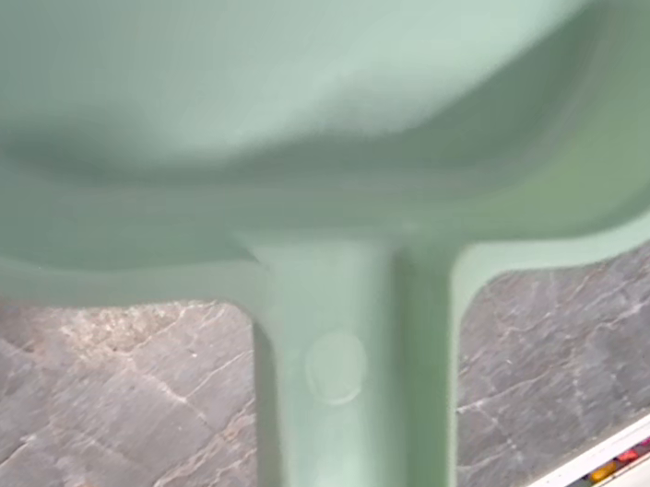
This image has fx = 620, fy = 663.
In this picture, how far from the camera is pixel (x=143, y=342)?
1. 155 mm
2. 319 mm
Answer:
1
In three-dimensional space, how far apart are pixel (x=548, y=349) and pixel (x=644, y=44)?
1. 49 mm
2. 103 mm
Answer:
2
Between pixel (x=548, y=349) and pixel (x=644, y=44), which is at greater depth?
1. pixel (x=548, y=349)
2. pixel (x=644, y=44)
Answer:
1
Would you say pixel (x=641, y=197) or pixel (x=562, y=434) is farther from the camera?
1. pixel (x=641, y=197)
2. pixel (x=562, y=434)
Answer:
2
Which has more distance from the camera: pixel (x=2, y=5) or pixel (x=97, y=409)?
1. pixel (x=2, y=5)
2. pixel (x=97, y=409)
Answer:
2
